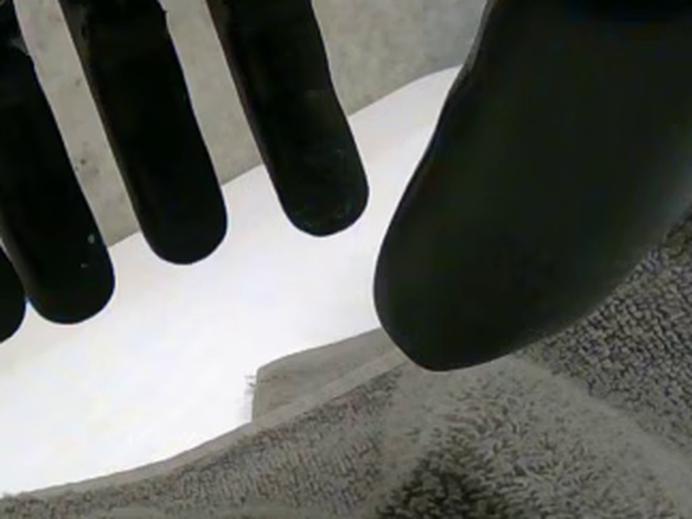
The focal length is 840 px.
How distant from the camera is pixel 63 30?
69.1 centimetres

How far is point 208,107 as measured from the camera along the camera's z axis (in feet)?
2.61

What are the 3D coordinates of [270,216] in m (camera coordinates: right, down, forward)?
(-0.060, -0.032, 0.653)

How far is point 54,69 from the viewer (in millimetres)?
688

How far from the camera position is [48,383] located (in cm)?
47.2

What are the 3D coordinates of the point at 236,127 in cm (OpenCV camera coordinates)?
(-10.8, -12.7, 81.8)

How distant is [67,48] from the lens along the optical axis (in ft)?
2.28

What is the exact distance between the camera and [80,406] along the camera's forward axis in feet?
1.42

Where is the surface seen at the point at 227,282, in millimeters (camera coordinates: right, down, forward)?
(-77, 15, 539)

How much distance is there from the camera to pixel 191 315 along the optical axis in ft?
1.66

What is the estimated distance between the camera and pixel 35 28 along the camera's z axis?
0.68 metres

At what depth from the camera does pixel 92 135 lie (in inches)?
28.17
